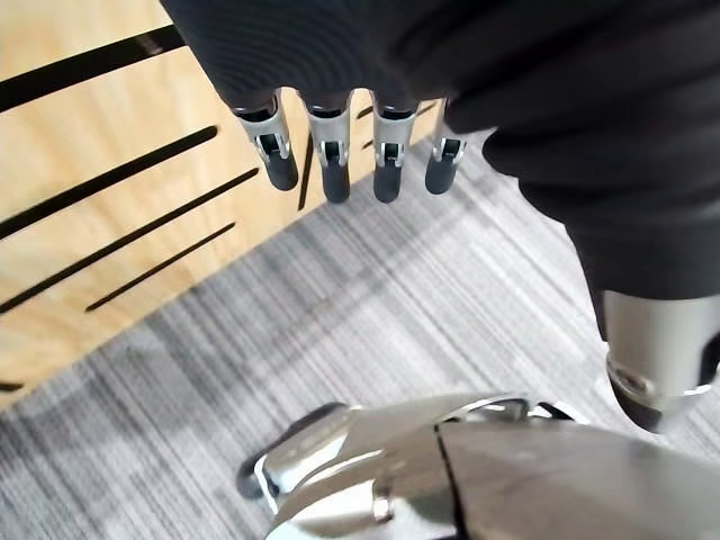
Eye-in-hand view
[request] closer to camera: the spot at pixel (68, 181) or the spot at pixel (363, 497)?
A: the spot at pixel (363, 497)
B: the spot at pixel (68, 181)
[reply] A
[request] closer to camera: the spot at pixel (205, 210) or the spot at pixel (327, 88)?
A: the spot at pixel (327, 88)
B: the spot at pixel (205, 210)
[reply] A
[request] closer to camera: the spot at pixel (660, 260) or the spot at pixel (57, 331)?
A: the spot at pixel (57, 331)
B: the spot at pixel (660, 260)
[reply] B
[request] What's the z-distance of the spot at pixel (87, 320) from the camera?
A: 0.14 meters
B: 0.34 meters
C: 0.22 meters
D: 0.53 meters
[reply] C
